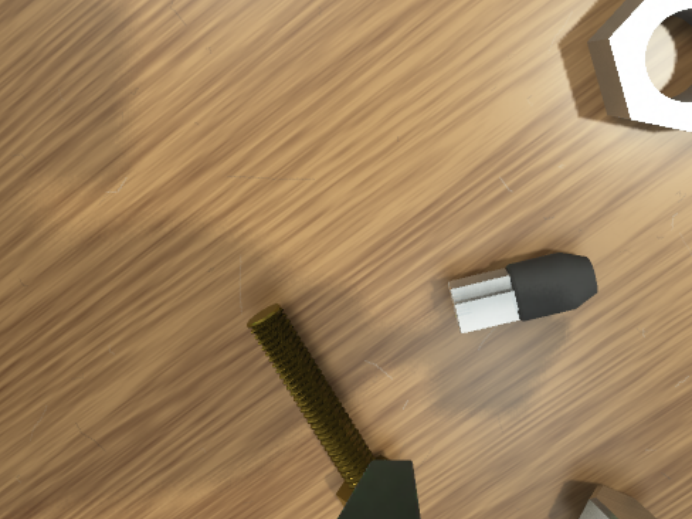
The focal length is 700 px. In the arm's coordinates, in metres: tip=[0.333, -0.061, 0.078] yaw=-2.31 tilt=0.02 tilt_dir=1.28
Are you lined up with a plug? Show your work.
Plug: at (523, 291)
Going straight down, the gripper lands at: (539, 316)
Error right in the picture: about -0.005 m
Error up in the picture: about 0.009 m
Picture right, in the arm's axes = (cos(yaw), sin(yaw)) = (cos(-2.31), sin(-2.31)) = (-0.674, -0.739)
Picture up, in the arm's axes = (-sin(yaw), cos(yaw)) = (0.739, -0.674)
Move = error right * picture right + error up * picture up = -0.005 * (-0.674, -0.739) + 0.009 * (0.739, -0.674) = (0.010, -0.002) m
Target = tip + move = (0.333, -0.061) + (0.010, -0.002) = (0.343, -0.063) m
Length of the move = sqrt(0.010^2 + (-0.002)^2) = 0.010 m
Lined up (within 0.02 m)? 0.010 < 0.02, so yes
